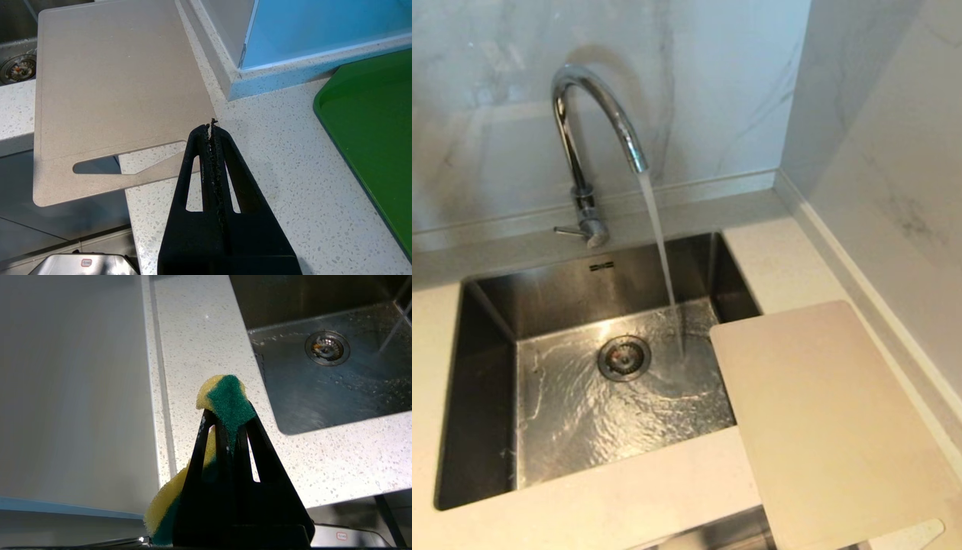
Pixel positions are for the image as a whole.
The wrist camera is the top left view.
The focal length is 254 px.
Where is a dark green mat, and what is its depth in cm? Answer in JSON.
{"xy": [389, 139], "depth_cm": 34.8}
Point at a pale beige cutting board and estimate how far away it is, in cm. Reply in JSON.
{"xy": [112, 87], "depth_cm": 38.5}
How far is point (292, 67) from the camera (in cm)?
35.1
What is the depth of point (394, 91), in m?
0.386
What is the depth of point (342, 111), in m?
0.368
